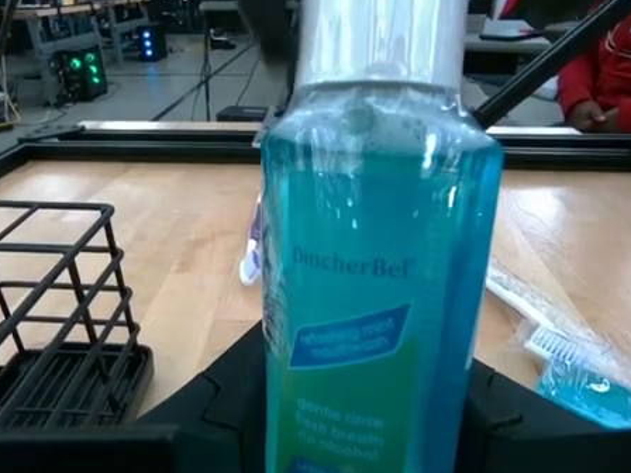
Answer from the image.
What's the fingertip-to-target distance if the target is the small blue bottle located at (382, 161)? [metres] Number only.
0.063
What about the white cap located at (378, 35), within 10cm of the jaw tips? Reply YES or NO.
YES
